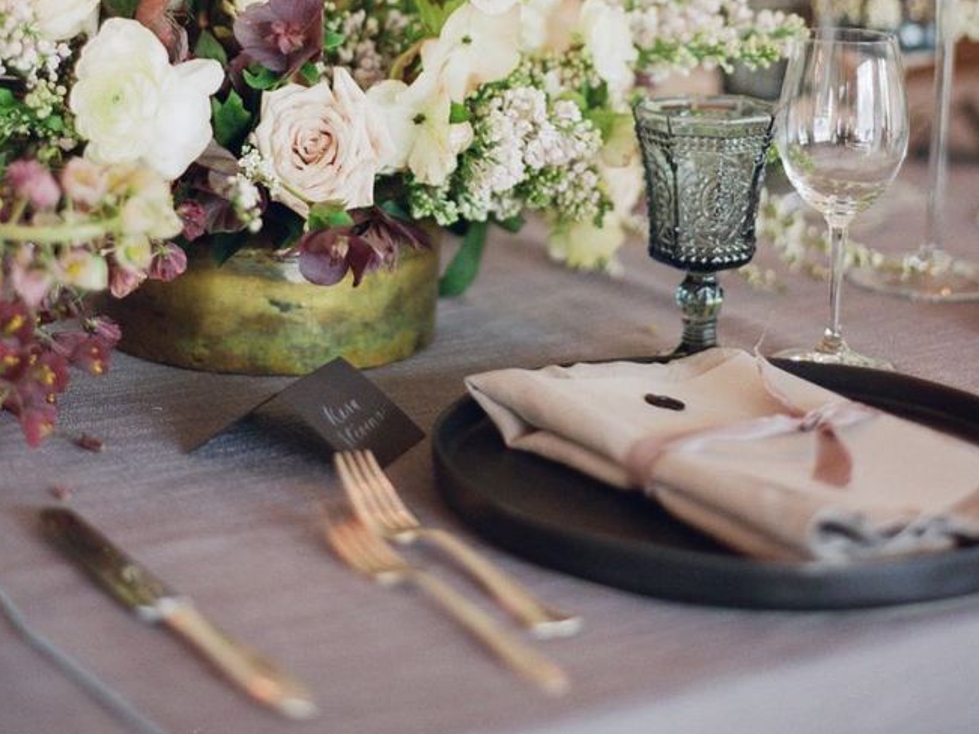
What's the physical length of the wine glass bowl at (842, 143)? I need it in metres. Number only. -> 0.18
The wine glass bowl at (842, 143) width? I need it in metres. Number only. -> 0.07
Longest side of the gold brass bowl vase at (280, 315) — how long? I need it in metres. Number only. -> 0.17
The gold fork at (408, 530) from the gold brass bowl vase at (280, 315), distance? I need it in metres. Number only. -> 0.23
